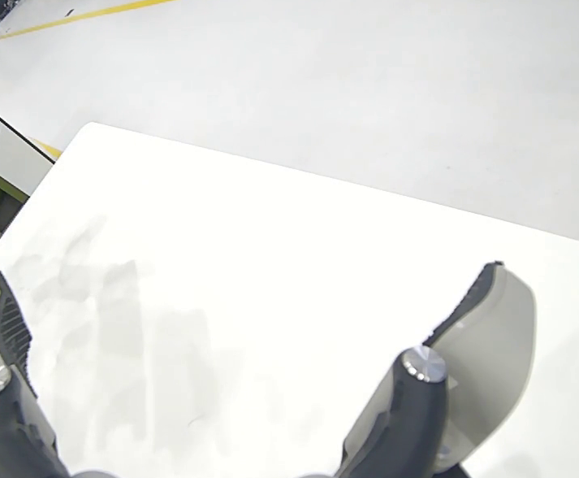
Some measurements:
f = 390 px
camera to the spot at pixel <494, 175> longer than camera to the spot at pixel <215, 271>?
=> yes
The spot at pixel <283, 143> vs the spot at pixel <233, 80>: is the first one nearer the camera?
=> yes
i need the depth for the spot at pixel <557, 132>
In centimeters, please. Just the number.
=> 119.9
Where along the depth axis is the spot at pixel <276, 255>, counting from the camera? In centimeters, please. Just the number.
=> 43.3
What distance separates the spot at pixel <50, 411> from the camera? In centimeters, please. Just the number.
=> 45.4
